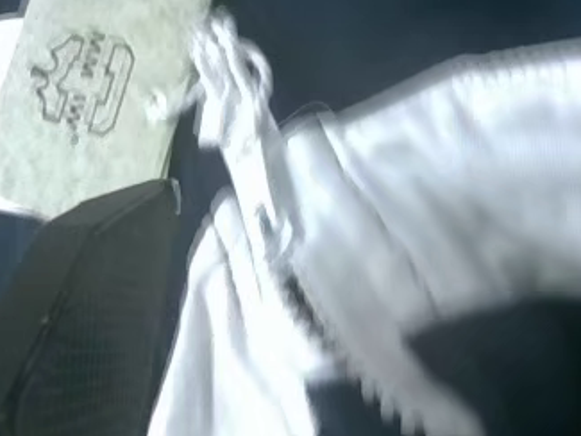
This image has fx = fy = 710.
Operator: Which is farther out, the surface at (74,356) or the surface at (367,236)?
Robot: The surface at (367,236)
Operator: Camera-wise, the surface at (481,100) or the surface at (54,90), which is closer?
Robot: The surface at (481,100)
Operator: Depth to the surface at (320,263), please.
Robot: 4.8 inches
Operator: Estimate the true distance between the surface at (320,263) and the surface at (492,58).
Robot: 1.8 inches
